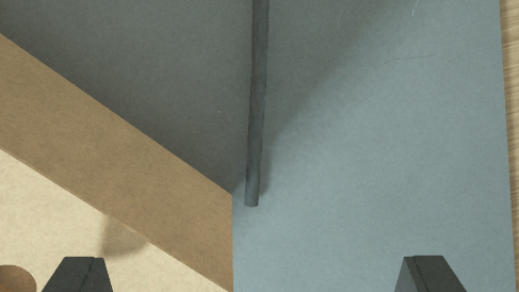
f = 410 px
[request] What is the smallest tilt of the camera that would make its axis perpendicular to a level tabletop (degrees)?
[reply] 18
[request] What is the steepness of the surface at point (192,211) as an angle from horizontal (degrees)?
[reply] 90
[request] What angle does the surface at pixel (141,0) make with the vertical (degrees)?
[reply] 90
